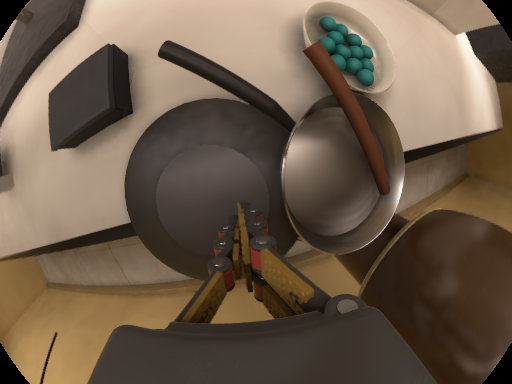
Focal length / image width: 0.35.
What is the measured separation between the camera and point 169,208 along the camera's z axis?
0.235 metres

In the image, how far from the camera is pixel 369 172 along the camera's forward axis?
271mm

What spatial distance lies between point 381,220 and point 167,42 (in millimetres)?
399

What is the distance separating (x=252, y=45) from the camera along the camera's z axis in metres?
0.212

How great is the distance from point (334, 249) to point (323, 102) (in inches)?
8.37

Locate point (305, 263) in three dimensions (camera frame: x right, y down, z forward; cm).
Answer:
(34.1, 49.2, 113.3)

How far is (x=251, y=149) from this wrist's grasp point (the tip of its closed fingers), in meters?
0.116

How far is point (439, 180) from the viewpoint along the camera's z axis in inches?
49.96

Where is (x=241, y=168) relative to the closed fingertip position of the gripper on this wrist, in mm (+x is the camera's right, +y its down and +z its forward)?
(-5, -66, 69)

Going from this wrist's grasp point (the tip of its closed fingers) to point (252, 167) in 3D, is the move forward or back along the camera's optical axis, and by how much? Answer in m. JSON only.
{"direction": "forward", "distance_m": 0.070}

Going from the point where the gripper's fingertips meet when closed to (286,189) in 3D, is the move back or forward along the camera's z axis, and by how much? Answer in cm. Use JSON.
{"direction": "forward", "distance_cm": 8.3}

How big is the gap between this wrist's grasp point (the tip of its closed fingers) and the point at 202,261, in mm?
147

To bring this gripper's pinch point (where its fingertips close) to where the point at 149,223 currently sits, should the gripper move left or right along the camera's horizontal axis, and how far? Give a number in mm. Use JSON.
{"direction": "left", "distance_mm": 152}

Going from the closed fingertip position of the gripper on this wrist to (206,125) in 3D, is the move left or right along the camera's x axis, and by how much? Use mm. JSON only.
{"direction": "left", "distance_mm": 52}

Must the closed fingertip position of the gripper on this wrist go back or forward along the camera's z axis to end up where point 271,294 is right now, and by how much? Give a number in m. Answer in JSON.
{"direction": "back", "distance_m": 0.077}

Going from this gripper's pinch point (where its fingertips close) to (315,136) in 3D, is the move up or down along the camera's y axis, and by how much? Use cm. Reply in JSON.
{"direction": "up", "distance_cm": 11.5}

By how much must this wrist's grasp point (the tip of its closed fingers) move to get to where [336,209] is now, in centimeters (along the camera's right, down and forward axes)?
(14.6, -0.7, 10.6)

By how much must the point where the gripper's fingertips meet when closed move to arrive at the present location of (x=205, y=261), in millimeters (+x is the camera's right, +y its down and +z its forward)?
(-67, 77, 102)

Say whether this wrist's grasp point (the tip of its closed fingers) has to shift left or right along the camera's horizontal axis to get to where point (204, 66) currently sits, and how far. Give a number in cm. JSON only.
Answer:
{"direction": "left", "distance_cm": 3.5}

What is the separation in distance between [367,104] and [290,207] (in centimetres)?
20.1
